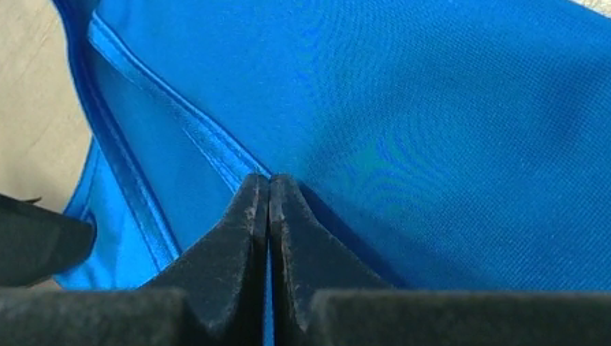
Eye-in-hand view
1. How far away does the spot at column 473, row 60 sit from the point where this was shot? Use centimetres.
11.7 centimetres.
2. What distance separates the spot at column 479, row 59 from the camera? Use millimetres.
117 millimetres.
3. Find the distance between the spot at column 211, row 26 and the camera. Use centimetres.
16.0 centimetres.
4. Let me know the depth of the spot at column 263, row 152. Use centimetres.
15.4 centimetres.
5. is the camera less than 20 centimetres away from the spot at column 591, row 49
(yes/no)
Yes.
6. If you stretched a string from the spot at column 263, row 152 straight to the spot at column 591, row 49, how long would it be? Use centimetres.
8.0 centimetres.
